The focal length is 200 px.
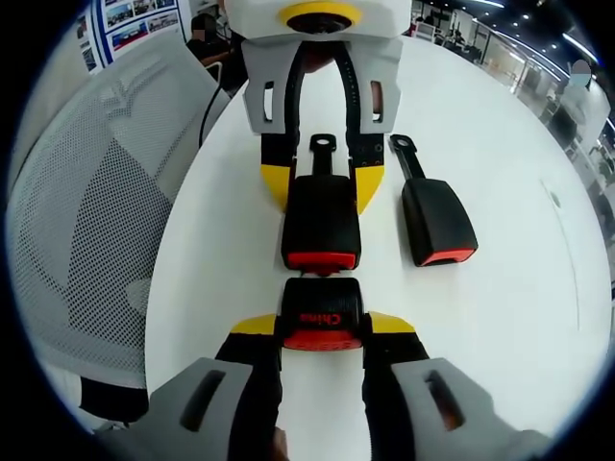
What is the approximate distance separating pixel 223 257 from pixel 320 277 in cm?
7.7

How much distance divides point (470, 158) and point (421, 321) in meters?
0.229

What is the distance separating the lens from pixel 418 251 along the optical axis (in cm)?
13.1

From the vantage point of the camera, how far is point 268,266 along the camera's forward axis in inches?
5.72

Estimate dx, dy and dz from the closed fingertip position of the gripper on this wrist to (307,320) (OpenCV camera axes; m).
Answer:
(-0.007, -0.010, -0.018)

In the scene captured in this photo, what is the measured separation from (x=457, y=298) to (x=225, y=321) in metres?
0.179

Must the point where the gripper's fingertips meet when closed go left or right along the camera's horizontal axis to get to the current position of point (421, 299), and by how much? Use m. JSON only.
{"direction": "right", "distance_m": 0.076}

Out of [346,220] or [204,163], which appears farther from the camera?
[204,163]

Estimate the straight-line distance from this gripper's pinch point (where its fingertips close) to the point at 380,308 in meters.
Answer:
0.043

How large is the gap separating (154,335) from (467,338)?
0.256 meters

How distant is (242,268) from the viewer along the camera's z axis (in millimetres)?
145

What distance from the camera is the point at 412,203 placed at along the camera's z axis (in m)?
0.143

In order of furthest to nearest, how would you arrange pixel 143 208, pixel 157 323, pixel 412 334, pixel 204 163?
pixel 204 163, pixel 143 208, pixel 157 323, pixel 412 334

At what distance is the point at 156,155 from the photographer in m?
0.177

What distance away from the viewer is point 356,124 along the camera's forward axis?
0.379ft

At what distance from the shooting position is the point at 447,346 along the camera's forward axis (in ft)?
0.360

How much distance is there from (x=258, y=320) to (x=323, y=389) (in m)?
0.068

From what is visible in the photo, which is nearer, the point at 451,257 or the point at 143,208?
the point at 451,257

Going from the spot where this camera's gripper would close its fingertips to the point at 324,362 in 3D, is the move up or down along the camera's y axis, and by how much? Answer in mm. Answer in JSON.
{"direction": "down", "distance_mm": 25}

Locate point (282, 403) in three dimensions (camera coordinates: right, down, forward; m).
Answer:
(-0.020, 0.116, 0.097)

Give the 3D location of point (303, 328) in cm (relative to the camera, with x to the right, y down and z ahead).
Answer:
(-0.5, 5.6, 10.4)

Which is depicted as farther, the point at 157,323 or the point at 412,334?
the point at 157,323

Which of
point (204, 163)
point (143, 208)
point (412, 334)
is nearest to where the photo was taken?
point (412, 334)

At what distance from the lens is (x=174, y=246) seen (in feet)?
0.504

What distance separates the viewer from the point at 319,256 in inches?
4.70

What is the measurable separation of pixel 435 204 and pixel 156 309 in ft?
0.799

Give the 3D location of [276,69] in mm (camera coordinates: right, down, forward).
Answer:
(-21, -90, 88)
